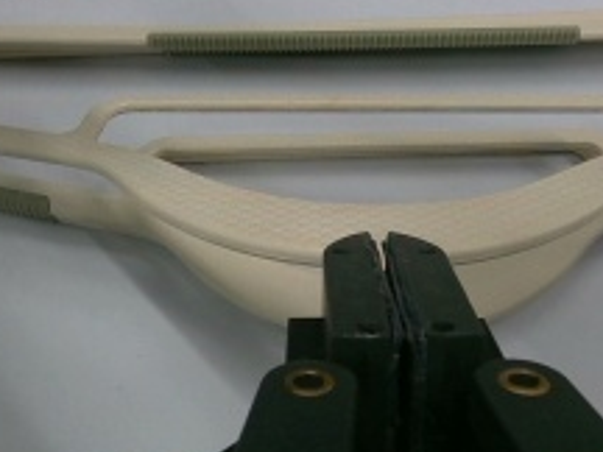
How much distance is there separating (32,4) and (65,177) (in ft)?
0.313

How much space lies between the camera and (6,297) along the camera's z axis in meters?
0.182

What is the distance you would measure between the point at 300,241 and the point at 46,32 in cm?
17.3

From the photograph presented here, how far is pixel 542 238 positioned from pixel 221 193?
0.063 meters

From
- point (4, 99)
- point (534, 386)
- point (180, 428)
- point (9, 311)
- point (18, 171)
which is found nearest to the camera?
point (534, 386)

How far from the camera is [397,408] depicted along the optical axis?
73 millimetres

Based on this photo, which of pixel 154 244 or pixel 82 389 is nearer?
pixel 82 389

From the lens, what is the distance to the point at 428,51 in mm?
227

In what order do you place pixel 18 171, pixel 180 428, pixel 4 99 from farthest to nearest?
pixel 4 99 → pixel 18 171 → pixel 180 428

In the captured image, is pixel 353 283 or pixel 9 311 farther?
pixel 9 311

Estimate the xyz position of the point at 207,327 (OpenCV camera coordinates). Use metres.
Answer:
(-0.026, 0.029, 0.173)

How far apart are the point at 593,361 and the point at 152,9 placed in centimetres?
20.5

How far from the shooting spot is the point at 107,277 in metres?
0.183

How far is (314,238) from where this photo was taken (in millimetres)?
108

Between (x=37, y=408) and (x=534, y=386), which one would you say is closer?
(x=534, y=386)

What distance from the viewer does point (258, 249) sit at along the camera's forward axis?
11.1 centimetres

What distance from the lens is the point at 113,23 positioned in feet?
0.802

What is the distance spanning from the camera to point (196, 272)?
0.173 metres

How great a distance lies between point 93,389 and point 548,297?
130 mm

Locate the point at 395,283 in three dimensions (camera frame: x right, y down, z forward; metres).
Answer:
(0.013, 0.008, 0.083)

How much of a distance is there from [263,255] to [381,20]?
149 mm

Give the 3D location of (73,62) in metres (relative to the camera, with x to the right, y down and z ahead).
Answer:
(-0.085, -0.061, 0.234)

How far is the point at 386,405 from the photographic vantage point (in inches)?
2.80
